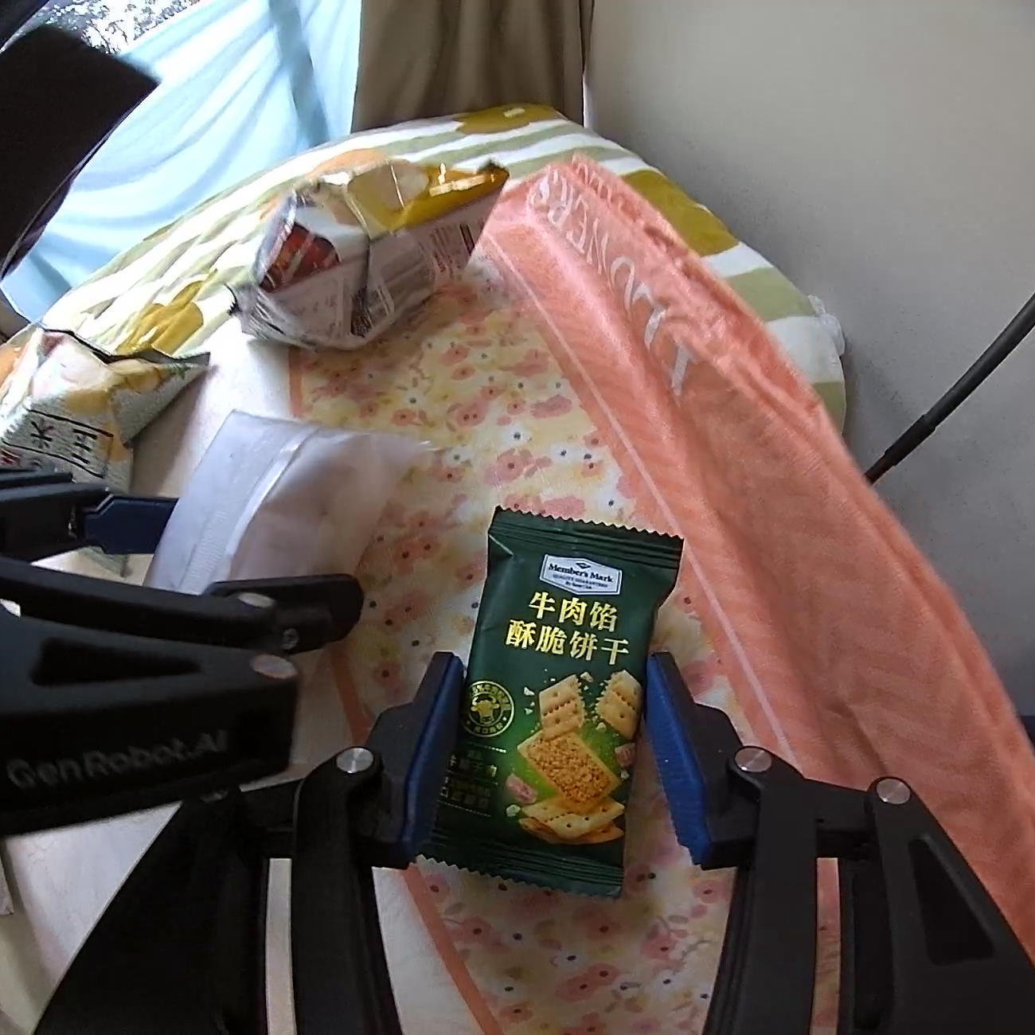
Question: Looking at the picture, what's the actual width of the green cracker packet located at (545, 752) (centimetres)? Roughly is fine.
Answer: Approximately 4 cm

Question: Tell me the distance from the viewpoint to the green cracker packet located at (545, 752). Report lengths in centimetres. Roughly is fine.
Answer: Approximately 10 cm

